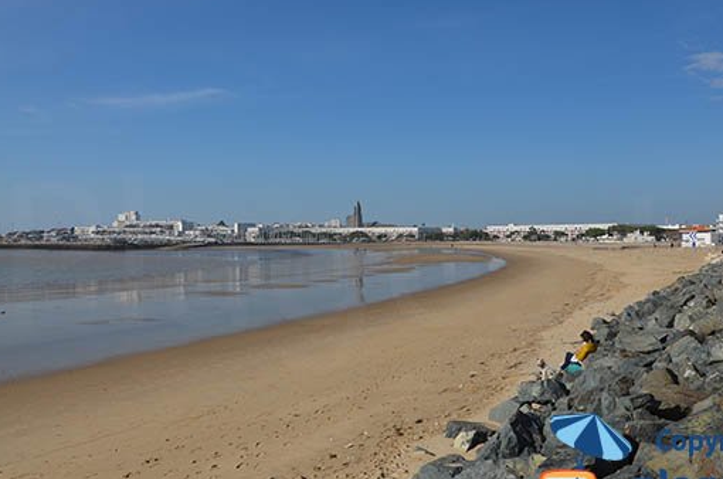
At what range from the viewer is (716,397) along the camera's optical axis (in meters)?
4.48

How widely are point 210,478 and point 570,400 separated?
3453 mm

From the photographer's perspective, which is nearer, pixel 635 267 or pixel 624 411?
pixel 624 411

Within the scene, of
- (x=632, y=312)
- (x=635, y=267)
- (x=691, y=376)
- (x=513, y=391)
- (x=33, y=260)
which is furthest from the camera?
(x=33, y=260)

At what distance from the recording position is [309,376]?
9764 mm

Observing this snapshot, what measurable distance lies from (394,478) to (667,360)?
3067mm

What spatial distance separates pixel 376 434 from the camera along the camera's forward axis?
21.9 feet

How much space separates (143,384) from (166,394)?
0.92 meters

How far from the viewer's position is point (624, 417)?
4.52 meters

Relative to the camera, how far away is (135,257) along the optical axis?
80324 mm

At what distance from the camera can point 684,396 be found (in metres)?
4.88

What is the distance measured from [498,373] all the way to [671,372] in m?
3.85

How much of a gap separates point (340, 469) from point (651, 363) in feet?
11.3

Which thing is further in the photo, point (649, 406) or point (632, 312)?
point (632, 312)

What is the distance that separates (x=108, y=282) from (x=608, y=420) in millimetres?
30773

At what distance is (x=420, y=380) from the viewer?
357 inches

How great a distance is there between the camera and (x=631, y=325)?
9.77 metres

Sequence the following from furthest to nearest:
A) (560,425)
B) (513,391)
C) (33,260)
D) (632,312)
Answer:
(33,260)
(632,312)
(513,391)
(560,425)

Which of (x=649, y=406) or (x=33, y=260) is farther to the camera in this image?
(x=33, y=260)

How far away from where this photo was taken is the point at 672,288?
14.9 meters

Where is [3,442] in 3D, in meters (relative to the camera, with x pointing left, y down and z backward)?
(4.08, 2.33, -7.22)

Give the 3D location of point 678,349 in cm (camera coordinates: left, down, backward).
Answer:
(-326, 113, -623)

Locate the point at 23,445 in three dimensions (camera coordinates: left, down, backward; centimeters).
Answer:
(378, 231, -708)
